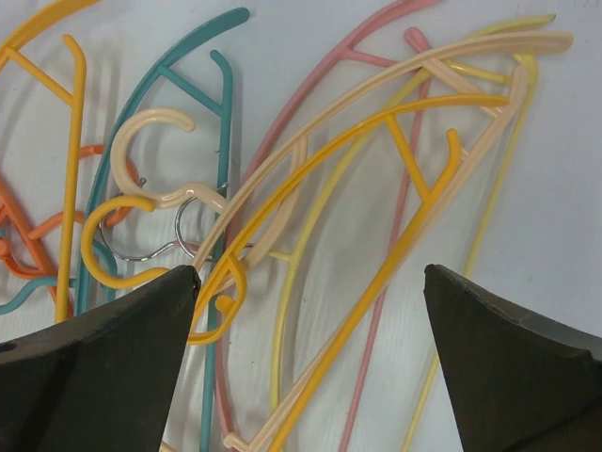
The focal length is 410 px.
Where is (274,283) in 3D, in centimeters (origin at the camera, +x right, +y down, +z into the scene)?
(-1.9, 4.1, 28.6)

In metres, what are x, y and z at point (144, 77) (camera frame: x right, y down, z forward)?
(-0.109, -0.103, 0.285)

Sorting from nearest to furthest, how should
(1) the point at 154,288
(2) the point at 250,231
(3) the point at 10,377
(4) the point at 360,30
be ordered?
(3) the point at 10,377
(1) the point at 154,288
(2) the point at 250,231
(4) the point at 360,30

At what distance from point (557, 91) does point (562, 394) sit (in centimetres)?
27.2

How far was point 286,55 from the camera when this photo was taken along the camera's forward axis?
0.938 feet

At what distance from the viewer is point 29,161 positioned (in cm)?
29.9

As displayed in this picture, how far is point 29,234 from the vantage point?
0.961ft

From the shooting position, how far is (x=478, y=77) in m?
0.274

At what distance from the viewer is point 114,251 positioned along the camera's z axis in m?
0.289

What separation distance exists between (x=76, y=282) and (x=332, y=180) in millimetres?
191

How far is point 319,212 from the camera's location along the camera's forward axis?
273mm

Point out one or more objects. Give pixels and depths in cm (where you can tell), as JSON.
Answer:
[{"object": "pink hanger", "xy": [320, 71]}, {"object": "teal hanger", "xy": [198, 85]}, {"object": "small metal hook", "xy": [178, 226], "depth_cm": 28.8}, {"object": "thin pale yellow hanger", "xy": [503, 169]}, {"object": "cream hanger", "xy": [386, 79]}]

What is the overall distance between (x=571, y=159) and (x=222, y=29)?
0.258m

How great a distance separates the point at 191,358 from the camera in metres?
0.290

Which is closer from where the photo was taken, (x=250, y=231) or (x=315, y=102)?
(x=250, y=231)

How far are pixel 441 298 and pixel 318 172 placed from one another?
168 mm

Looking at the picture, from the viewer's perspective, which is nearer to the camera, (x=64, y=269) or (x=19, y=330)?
(x=64, y=269)

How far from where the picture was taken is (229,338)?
0.288 meters
